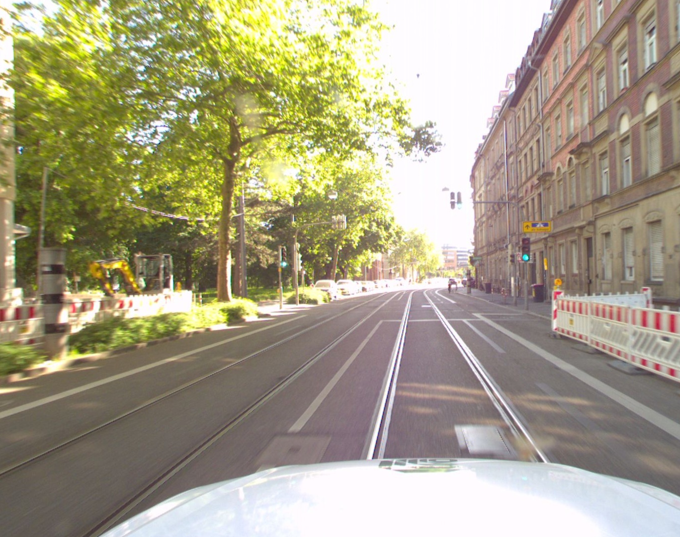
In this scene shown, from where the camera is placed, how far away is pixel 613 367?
24.7 feet

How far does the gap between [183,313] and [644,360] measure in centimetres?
1384

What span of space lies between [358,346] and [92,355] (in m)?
5.63

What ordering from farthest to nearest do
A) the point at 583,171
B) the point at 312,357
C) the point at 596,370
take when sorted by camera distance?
the point at 583,171 > the point at 312,357 > the point at 596,370

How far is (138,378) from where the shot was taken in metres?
8.65

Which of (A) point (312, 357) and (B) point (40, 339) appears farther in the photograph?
(B) point (40, 339)

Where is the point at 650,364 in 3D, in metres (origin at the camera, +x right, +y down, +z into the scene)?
(4.73, 1.45, 6.67)

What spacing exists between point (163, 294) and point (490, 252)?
3469 cm

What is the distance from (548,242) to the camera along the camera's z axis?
26218mm

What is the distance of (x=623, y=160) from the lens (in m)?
16.6

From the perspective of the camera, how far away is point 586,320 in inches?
380

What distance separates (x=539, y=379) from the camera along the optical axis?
6.74 meters

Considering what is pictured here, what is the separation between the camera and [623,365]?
7.25 metres

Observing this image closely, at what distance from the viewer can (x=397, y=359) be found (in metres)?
9.43

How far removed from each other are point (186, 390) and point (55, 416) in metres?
1.54

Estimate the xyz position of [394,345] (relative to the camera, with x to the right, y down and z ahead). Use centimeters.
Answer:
(137, 180, 1122)

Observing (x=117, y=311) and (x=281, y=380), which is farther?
(x=117, y=311)

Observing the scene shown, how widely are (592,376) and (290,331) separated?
33.0 ft

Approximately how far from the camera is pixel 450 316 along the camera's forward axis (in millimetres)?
18912

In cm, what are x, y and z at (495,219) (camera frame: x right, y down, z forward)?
(1506, -458, 4436)

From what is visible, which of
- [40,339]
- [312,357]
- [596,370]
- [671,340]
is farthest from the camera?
[40,339]

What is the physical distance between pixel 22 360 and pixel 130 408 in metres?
4.13

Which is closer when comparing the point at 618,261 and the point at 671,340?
the point at 671,340
